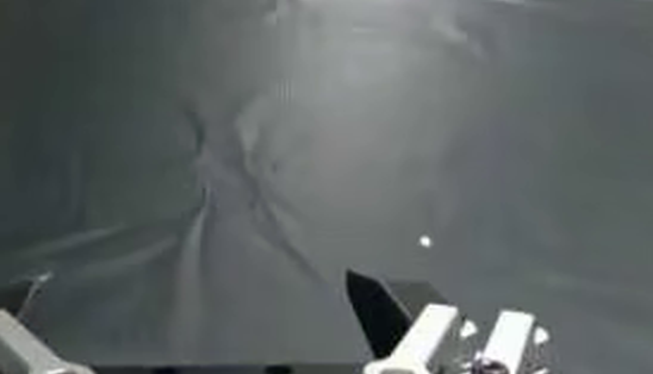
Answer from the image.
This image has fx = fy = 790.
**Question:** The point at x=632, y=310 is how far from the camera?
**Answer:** Estimated at 38.1 centimetres.

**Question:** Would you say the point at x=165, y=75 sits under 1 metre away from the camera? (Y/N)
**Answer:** Y

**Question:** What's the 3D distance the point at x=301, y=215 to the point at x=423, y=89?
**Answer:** 17.5 centimetres

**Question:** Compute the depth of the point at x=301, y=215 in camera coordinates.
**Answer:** Estimated at 40.3 centimetres.

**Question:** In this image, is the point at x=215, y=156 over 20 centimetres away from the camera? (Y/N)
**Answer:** Y

